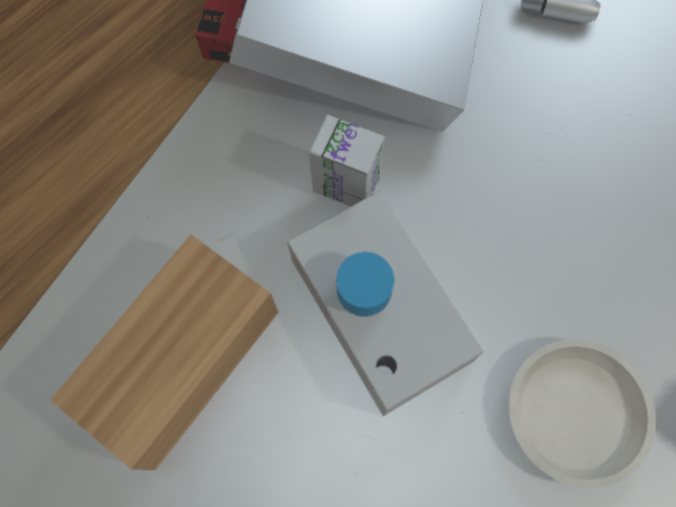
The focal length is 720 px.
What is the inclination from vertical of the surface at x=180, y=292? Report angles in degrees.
Around 90°.
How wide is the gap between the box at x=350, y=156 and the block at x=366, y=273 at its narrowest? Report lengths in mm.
Around 4mm.
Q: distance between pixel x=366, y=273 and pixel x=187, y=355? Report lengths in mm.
Around 92mm.
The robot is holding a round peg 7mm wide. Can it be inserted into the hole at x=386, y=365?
Yes.
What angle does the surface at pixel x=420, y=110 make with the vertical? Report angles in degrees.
Around 0°.
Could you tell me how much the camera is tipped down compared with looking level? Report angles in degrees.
Around 73°.
